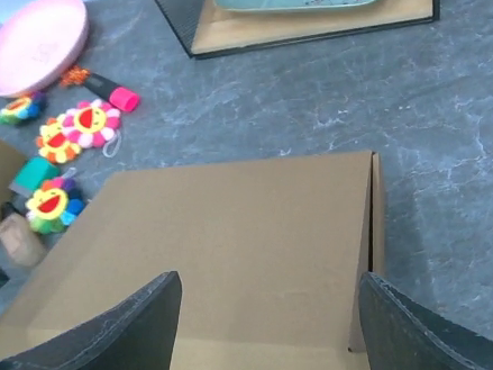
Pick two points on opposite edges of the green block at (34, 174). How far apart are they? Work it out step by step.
Physical span ≈ 5.4 cm
Edge pixels: (14, 190), (50, 163)
Span in the image = √((50 - 14)² + (190 - 163)²) = 45 px
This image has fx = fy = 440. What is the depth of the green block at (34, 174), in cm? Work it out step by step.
Depth = focal length · physical span / span in the image = 440 · 5.4 / 45 = 52.8 cm
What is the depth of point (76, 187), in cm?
52.1
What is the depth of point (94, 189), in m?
0.52
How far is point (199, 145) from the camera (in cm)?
49.5
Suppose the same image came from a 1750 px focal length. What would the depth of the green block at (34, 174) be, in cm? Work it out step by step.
Depth = focal length · physical span / span in the image = 1750 · 5.4 / 45 = 210.0 cm
